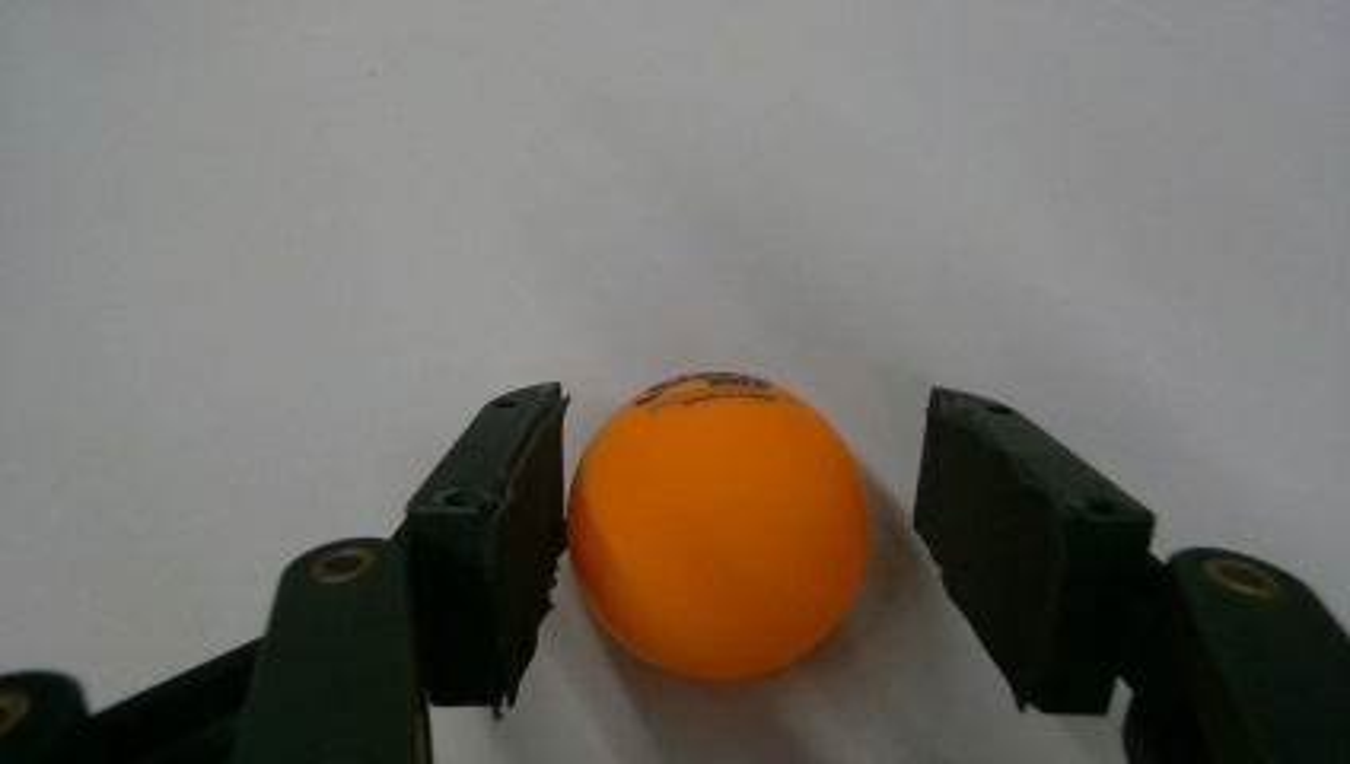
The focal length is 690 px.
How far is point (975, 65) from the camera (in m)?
0.155
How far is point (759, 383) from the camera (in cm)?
7.9
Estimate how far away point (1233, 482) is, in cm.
11.1
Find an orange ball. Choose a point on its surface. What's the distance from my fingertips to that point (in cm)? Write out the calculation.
Where the fingertips would meet: pixel (728, 421), depth ≈ 11.2 cm
Orange ball: pixel (717, 533), depth ≈ 8.2 cm
Forward = object depth − fingertip depth = 8.2 − 11.2 = -3.0 cm
Right of the fingertips ≈ -0.4 cm
Down from the fingertips ≈ 1.2 cm
Distance = √(forward² + right² + down²) = √((-3.0)² + (-0.4)² + 1.2²) = 3.3 cm
